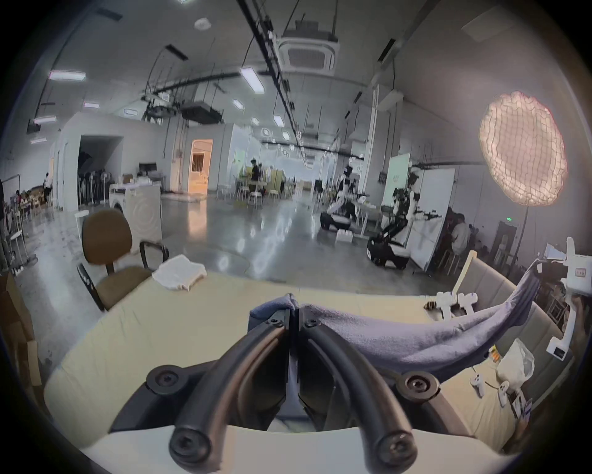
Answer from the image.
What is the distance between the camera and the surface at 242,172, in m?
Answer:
Roughly 6.919 m from the viewpoint.
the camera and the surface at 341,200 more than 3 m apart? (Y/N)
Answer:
Y
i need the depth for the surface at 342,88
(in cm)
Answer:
Approximately 485.1 cm.
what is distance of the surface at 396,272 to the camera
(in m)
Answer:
The camera is 2.360 m from the surface at 396,272.
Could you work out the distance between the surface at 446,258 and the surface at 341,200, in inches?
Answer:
About 101.6 in.
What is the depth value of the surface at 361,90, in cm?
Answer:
About 463.6 cm.
